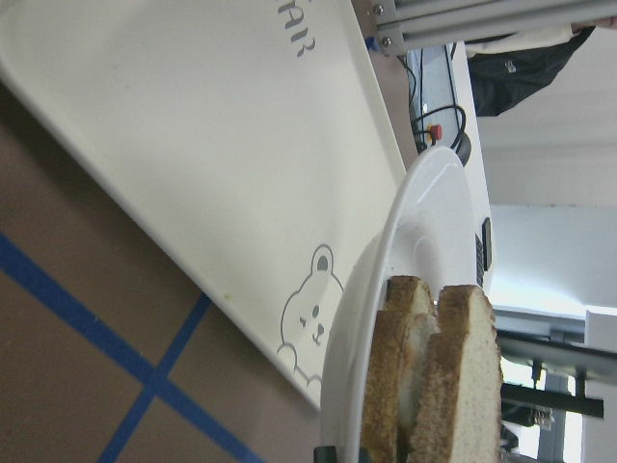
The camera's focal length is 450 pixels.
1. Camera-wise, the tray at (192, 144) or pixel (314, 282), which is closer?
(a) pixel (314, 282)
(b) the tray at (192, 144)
b
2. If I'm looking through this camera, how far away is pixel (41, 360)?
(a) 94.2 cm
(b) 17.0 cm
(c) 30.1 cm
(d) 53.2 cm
b
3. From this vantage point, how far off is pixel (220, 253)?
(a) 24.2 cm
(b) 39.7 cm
a
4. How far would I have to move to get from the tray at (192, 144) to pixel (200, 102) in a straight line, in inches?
0.9 in
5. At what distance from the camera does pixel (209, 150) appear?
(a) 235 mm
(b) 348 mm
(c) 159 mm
a
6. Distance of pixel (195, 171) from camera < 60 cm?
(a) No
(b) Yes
b
